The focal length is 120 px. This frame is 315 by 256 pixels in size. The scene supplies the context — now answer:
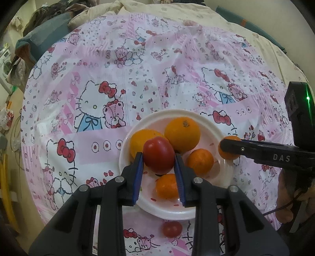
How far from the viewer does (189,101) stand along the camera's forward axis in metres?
0.261

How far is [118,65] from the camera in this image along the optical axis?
28.9 cm

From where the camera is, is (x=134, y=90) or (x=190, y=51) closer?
(x=134, y=90)

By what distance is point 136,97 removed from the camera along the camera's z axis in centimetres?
24.5

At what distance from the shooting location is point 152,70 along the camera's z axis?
283 millimetres

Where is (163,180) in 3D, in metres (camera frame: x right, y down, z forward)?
(0.008, 0.078, 0.163)

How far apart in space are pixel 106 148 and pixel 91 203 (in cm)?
14.0

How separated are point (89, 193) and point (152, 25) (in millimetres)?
626

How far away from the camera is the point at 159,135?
183 mm

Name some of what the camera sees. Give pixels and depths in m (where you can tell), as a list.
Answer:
- cream cover [261,41]
- pink Hello Kitty cloth [137,65]: 0.293 m
- small red tomato [172,228]: 0.137 m
- white plate [198,117]: 0.232 m

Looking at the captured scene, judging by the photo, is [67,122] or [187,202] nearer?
[187,202]

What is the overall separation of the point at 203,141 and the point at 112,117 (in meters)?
0.182

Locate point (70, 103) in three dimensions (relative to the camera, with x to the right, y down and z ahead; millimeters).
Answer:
(-191, -50, 211)

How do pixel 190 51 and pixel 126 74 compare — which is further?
pixel 190 51

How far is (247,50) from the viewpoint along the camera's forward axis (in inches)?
17.84

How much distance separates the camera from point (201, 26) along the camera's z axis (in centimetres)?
36.0

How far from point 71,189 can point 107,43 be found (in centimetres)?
39.9

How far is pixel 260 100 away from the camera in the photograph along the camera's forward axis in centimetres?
26.3
